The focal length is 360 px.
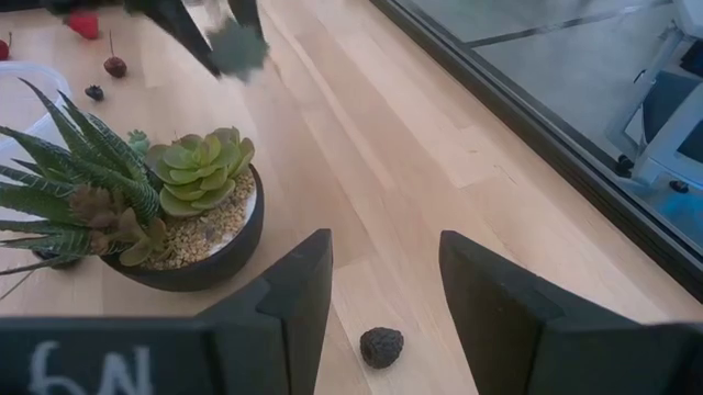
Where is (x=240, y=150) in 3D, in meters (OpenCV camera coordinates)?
(-0.069, -0.029, 0.221)

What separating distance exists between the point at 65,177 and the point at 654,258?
0.397 m

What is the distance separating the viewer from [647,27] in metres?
2.739

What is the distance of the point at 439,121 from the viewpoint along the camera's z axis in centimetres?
37.3

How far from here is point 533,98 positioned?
2.073 meters

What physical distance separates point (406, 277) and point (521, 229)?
0.356 ft

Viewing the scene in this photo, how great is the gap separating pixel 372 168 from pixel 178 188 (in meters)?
0.172

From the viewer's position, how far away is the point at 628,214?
0.942 ft

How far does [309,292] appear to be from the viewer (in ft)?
0.260

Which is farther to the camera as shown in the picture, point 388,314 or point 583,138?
point 583,138

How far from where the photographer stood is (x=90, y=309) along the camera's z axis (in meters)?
0.231

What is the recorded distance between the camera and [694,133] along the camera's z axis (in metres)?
0.923

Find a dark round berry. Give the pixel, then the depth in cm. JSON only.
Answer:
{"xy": [382, 346], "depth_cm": 21.1}

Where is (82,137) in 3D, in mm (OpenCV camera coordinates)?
(-143, -32, 187)

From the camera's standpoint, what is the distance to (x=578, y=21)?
2.766 metres

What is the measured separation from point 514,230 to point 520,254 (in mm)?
22

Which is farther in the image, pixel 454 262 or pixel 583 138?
pixel 583 138

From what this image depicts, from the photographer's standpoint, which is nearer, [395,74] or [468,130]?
[468,130]
